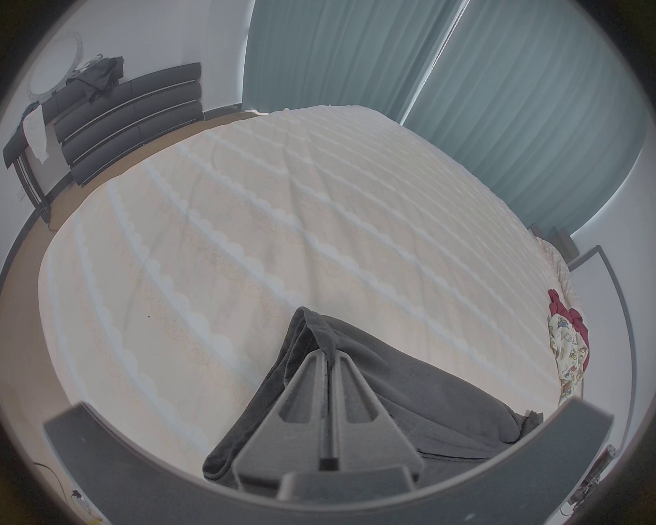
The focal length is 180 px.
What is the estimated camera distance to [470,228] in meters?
0.379

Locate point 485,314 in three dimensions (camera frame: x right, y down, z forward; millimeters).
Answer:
(279, 92, 241)

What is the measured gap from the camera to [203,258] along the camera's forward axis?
0.166 meters

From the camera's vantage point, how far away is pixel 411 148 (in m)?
0.584

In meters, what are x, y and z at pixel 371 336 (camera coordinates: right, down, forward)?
(0.044, 0.073, 0.167)

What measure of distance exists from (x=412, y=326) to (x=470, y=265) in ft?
0.733

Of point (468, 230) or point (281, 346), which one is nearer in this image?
point (281, 346)

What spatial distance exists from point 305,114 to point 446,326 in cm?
69.0

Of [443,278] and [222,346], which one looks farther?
[443,278]

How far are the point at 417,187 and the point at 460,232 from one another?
0.152m

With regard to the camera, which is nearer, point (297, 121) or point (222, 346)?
point (222, 346)

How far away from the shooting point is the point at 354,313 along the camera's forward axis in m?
0.183

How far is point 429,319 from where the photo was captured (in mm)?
205

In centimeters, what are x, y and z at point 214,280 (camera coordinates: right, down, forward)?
(-11.2, 1.8, 15.9)

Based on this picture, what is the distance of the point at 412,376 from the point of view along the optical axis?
5.84 inches

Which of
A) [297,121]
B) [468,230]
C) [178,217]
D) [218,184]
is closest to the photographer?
[178,217]

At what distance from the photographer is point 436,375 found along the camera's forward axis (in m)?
0.154

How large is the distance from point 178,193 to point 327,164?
26.5 cm

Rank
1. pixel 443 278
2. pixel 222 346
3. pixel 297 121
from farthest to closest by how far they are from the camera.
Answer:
pixel 297 121
pixel 443 278
pixel 222 346

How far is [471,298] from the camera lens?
0.249 metres

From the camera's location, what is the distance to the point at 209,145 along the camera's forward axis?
0.273m

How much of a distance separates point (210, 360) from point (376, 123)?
3.079ft

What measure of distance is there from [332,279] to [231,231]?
0.430 feet
